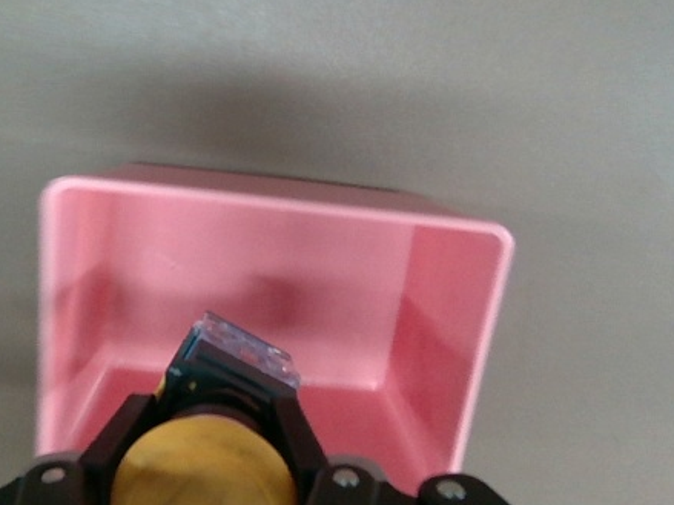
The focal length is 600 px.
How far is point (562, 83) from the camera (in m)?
0.240
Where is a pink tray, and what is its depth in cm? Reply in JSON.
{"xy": [376, 284], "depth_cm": 25.7}
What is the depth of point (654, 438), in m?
0.284
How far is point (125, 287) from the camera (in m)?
0.252
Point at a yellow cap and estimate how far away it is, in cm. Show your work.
Location: (201, 491)
Edge pixels: (111, 497), (295, 497)
Size in the image = 295 - 111 = 184 px
Physical size ≈ 3.8 cm
Depth = focal length × physical size / size in the image = 600 × 3.8 / 184 = 12.4 cm
